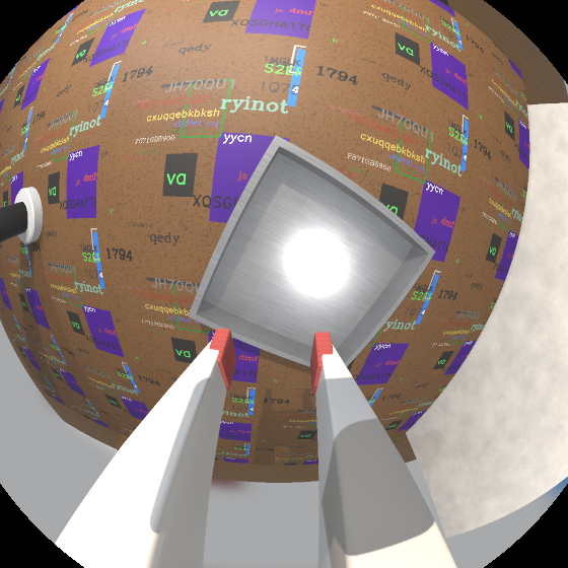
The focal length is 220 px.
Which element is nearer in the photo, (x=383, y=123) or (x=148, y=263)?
(x=383, y=123)

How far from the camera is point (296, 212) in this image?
0.194 m

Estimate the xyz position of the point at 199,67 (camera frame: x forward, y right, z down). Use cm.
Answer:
(12.5, -8.5, -21.6)

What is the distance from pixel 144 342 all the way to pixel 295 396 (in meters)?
0.240

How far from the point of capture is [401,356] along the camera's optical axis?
0.942ft

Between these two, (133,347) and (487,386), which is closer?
(133,347)

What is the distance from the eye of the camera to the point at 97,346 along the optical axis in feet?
0.844

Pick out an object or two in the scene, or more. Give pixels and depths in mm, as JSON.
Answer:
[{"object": "tray", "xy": [307, 261], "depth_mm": 215}]

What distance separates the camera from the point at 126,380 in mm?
290

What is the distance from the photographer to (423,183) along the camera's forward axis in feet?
0.608

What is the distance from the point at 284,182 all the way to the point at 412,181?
0.453 feet

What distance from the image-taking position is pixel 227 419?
0.333 meters

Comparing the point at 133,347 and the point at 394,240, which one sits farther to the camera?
the point at 133,347

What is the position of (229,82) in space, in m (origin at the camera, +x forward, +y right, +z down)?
(0.138, -0.052, -0.192)

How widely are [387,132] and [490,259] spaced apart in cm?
25.5

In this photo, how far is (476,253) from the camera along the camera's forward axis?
0.728 feet

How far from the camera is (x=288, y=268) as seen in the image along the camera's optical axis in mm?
217

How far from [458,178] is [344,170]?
158 millimetres
